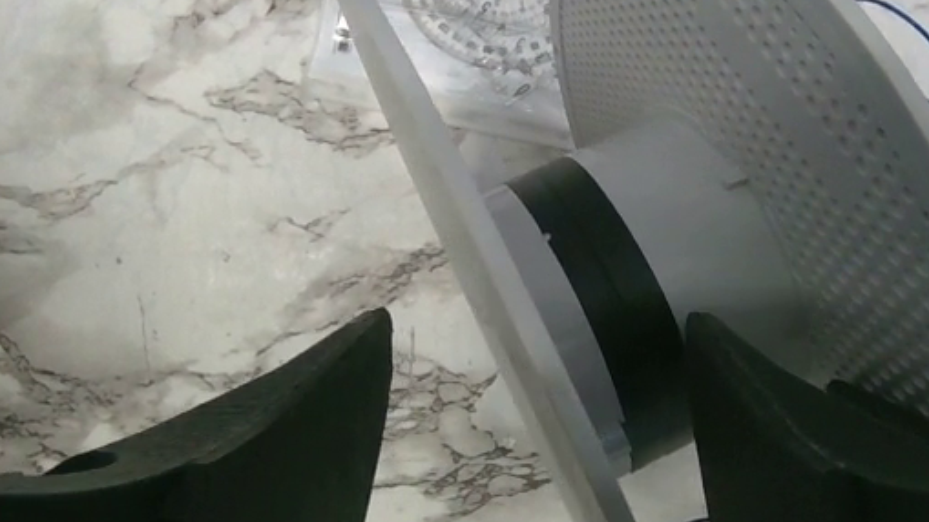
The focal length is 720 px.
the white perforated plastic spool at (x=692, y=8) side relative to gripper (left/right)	right
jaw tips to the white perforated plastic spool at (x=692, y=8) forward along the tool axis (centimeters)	5
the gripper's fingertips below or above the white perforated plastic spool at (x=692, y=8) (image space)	below
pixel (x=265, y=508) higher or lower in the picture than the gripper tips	lower
